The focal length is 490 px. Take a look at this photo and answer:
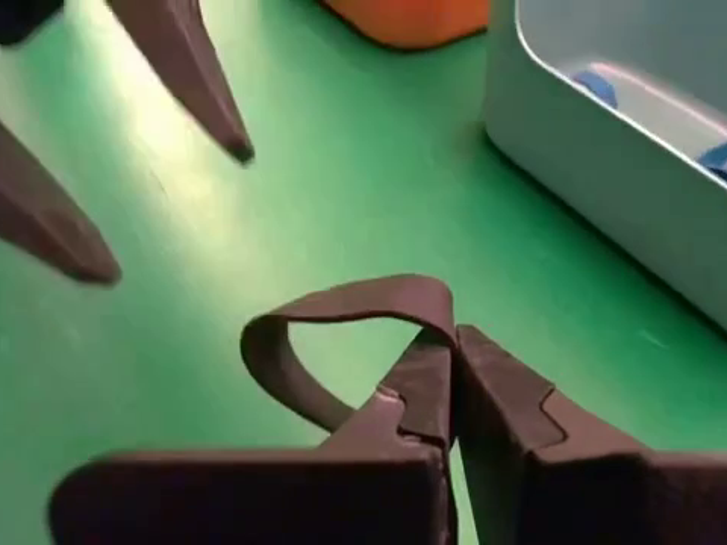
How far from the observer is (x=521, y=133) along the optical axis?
271 millimetres

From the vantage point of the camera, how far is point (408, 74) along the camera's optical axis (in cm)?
35.5

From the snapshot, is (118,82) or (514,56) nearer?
(514,56)

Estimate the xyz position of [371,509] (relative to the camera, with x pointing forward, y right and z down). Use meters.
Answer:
(0.035, 0.001, 0.017)

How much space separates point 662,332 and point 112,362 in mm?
258

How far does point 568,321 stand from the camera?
23.7 centimetres

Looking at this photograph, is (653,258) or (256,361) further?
(653,258)

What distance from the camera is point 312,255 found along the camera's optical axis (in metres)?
0.26

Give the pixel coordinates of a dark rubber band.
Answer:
(350,324)

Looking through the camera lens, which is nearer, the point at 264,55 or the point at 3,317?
the point at 3,317

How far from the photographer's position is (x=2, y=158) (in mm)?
99

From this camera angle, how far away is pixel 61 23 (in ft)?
1.24

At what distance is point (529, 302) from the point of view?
24.3cm

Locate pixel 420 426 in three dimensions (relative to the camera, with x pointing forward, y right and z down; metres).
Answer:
(0.063, 0.007, 0.020)

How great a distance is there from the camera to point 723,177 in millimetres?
273

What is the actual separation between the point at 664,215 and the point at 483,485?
0.19 metres

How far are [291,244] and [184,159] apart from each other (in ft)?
0.30

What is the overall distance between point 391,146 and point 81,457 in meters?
0.23
